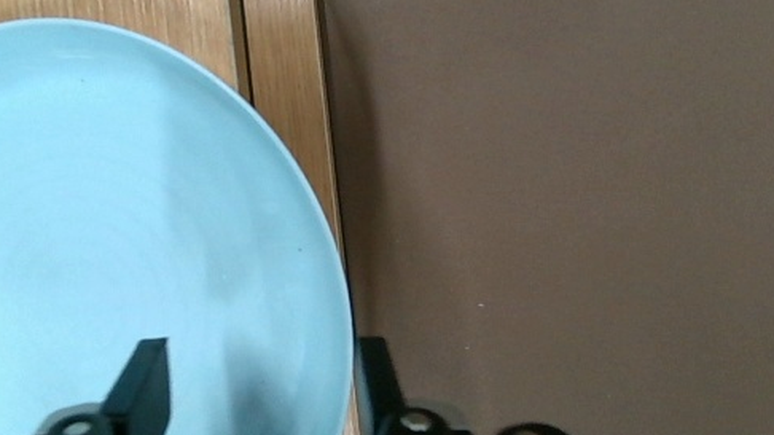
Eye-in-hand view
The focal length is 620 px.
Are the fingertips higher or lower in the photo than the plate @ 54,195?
lower

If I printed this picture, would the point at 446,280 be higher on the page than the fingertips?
yes

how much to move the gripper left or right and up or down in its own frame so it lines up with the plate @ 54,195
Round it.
7 cm left, then 4 cm up

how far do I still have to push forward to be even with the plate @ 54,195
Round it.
4 cm

